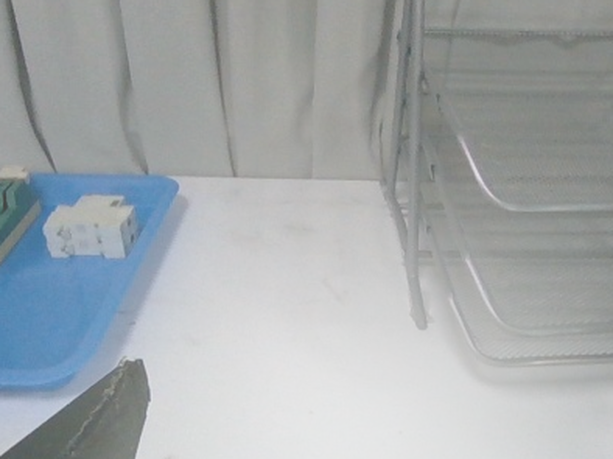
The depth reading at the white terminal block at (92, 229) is 57.6 cm.
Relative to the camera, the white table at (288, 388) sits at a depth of 45.6 cm.
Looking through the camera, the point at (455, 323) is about 51.5 cm away.
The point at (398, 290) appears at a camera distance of 55.9 cm.
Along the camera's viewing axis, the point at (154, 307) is 55.1 cm out.
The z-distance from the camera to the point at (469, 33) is 63.5 cm.
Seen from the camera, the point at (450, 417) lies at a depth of 42.7 cm.
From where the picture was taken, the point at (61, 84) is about 67.3 cm away.
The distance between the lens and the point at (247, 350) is 49.4 cm.
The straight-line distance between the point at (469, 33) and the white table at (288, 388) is 40.8 cm.
